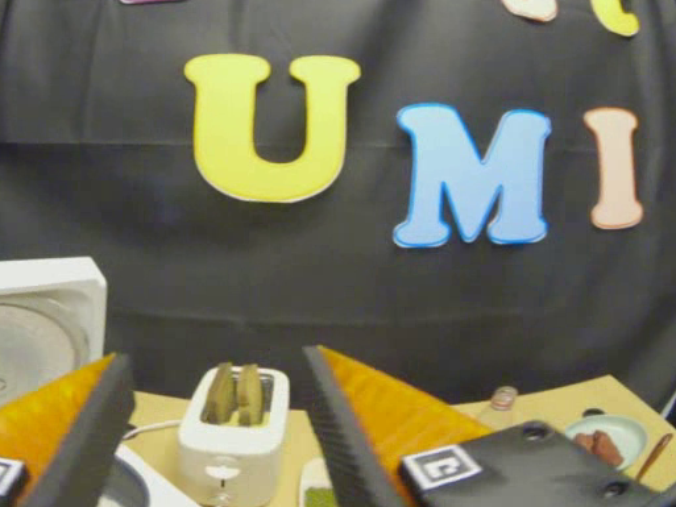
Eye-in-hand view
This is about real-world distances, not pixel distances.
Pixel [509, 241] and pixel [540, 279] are 0.136 m apart.
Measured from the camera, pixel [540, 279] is 0.901 m away.
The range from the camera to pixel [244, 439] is 0.497 m.
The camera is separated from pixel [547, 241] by 0.885 m.
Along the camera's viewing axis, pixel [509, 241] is 0.890 m out.
